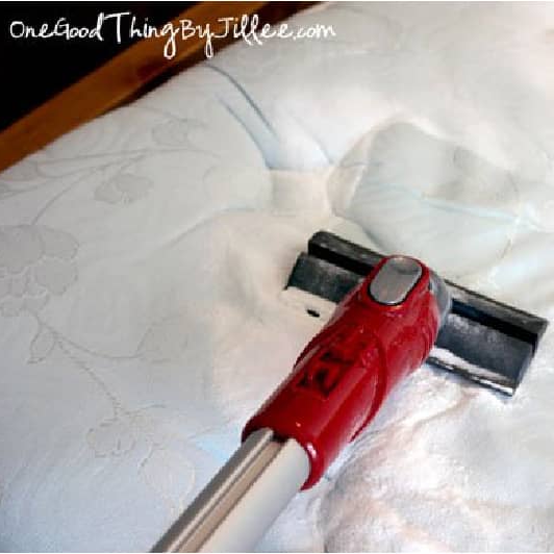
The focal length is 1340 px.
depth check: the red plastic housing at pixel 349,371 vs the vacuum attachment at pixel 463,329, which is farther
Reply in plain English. The vacuum attachment, by depth.
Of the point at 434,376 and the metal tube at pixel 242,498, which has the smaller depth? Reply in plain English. The metal tube at pixel 242,498, I think.
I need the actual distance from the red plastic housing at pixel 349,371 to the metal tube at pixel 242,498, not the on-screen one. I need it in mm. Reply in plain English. Straight line: 92 millimetres.
